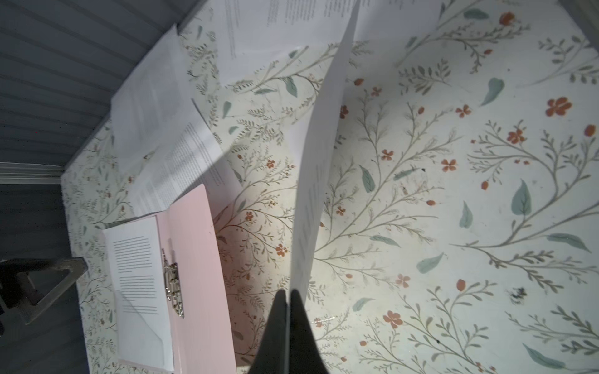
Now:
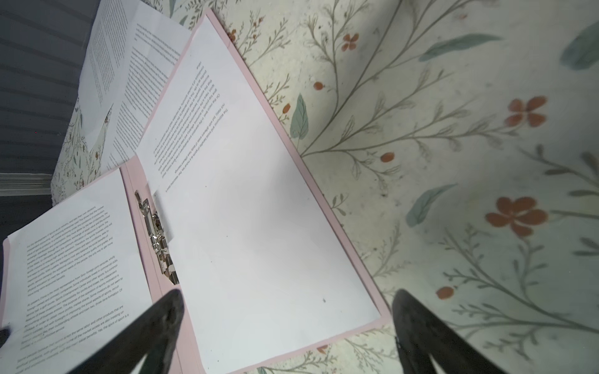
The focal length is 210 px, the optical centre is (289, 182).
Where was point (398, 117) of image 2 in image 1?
[357, 259]
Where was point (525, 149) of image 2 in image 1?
[400, 294]
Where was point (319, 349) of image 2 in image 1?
hidden
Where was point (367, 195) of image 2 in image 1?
[337, 290]
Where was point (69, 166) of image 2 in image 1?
[91, 173]
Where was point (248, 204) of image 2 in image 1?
[269, 270]
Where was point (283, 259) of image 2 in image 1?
hidden
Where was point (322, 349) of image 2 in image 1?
hidden
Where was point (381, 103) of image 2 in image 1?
[350, 249]
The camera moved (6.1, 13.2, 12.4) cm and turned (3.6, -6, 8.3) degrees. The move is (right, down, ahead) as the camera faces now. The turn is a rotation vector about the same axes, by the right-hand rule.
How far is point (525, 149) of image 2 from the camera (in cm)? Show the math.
In image 1: (400, 294)
Lens distortion: small, but non-square pixels can throw off triangulation
Depth: about 9.9 cm
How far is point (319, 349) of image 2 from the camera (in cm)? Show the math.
In image 1: hidden, so can't triangulate
Depth: about 15.9 cm
